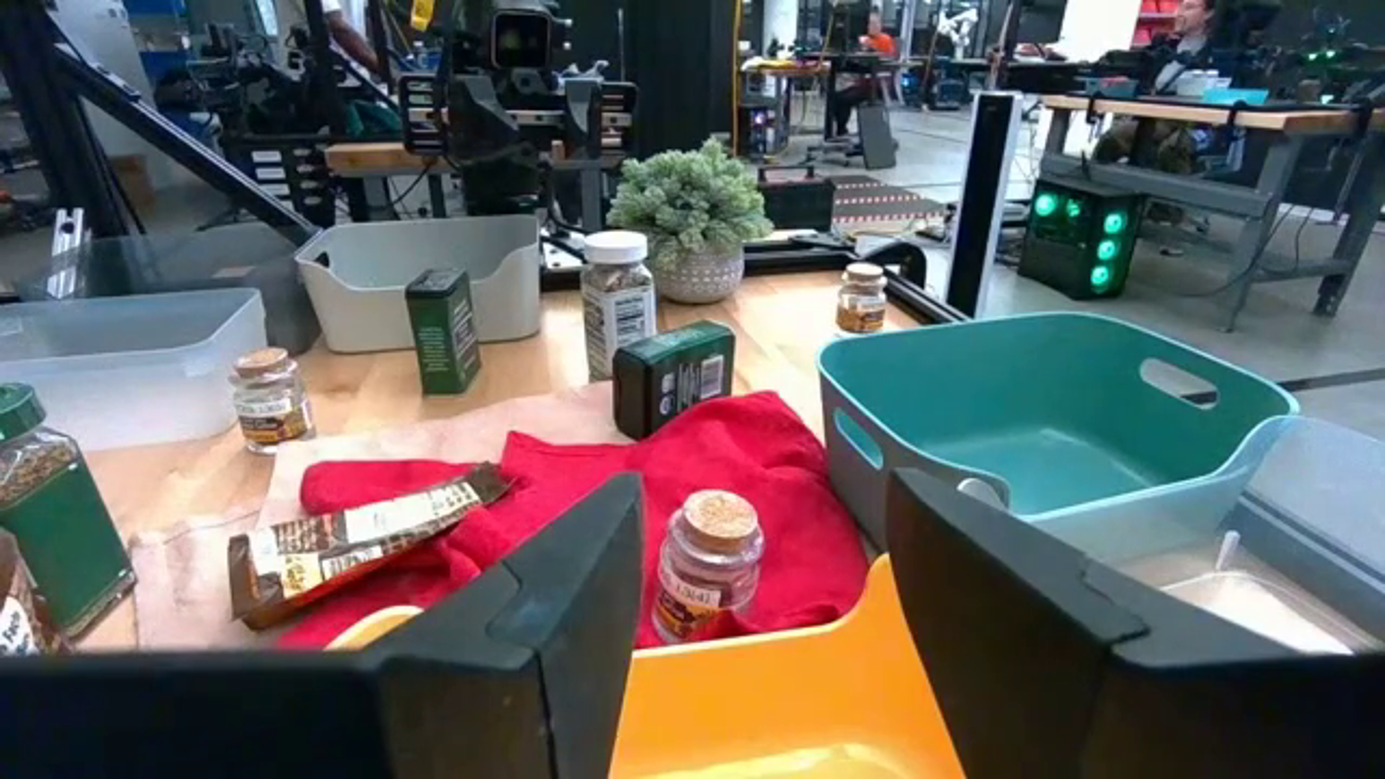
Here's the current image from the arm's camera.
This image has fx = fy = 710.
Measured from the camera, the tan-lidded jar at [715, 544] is 274 mm away.
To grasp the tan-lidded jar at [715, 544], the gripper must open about 39 mm.
